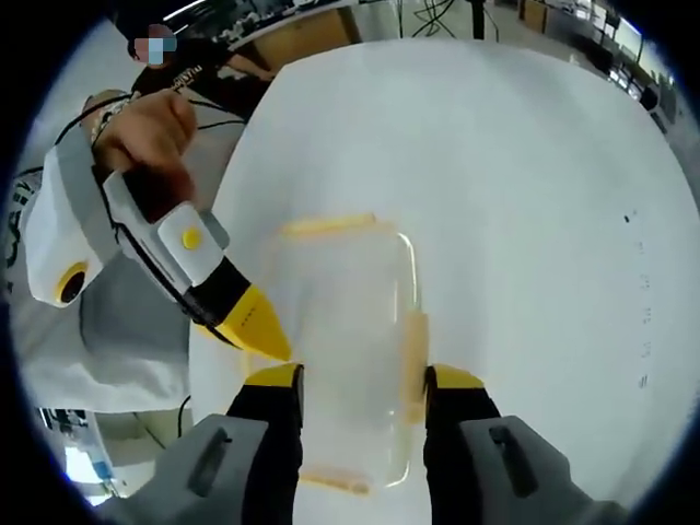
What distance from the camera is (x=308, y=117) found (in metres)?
0.298

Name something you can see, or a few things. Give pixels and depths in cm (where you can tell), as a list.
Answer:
- clear plastic food container (350, 328)
- white table (525, 197): 18.6 cm

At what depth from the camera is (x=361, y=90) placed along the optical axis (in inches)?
11.47

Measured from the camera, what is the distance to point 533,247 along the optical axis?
17.3 centimetres

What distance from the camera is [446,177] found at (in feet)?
0.703

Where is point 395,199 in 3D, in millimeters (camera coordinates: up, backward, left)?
(67, -221, -37)

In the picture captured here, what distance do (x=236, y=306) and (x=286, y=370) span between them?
3.7cm

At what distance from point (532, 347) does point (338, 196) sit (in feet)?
0.796

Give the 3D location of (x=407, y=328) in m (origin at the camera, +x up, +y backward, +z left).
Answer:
(-0.052, -0.186, -0.041)

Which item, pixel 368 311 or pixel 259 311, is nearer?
pixel 259 311

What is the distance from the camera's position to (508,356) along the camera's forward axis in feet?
0.516

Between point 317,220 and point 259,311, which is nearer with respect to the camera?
point 259,311

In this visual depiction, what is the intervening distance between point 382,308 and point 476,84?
367mm

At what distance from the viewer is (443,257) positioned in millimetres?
195

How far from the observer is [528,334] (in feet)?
0.513

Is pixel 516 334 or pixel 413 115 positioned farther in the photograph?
pixel 413 115

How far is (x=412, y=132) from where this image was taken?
0.788ft

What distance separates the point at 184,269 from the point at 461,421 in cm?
11.8
